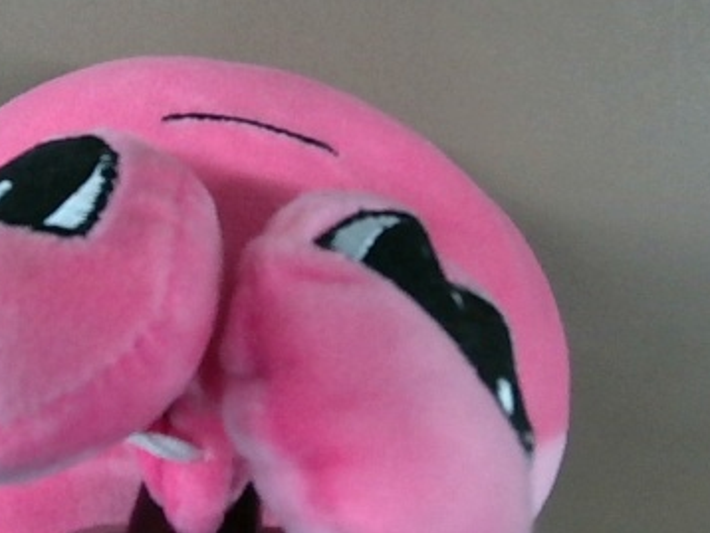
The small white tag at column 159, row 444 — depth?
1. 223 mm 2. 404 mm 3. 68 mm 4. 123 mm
4
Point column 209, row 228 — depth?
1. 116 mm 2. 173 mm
1
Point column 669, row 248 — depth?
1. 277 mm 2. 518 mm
1
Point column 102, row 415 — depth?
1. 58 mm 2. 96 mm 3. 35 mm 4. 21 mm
2
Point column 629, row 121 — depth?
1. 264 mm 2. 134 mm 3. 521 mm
1
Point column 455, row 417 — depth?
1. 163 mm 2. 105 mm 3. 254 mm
2
